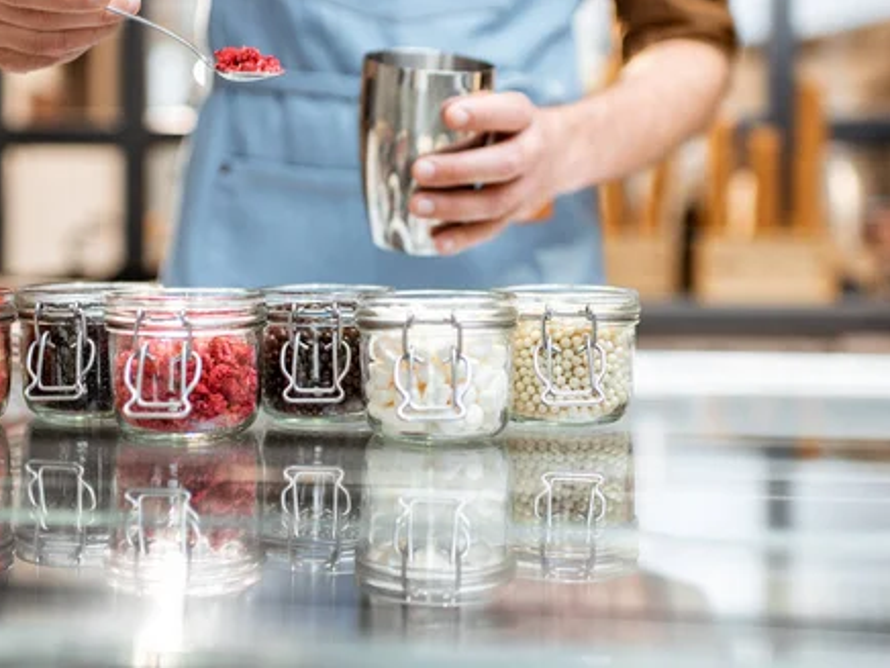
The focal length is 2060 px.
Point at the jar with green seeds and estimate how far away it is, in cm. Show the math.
Pixel: (574, 354)
Opposite edges: (556, 421), (590, 287)
Span in pixels = √((590 - 556)² + (421 - 287)²) = 138 px
Actual span ≈ 8.2 cm
Distance = focal length × actual span / span in pixels = 2060 × 8.2 / 138 = 122.4 cm
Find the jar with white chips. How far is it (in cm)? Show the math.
Pixel: (437, 364)
Opposite edges: (358, 321), (507, 403)
Span in pixels = √((507 - 358)² + (403 - 321)²) = 170 px
Actual span ≈ 9.5 cm
Distance = focal length × actual span / span in pixels = 2060 × 9.5 / 170 = 115.1 cm
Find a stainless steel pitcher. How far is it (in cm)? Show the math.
Pixel: (409, 133)
Opposite edges: (384, 248), (427, 50)
Span in pixels = √((427 - 384)² + (248 - 50)²) = 203 px
Actual span ≈ 13.1 cm
Distance = focal length × actual span / span in pixels = 2060 × 13.1 / 203 = 132.9 cm
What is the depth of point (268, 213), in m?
1.648
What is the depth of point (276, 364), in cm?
123.1
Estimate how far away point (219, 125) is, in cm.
166.4
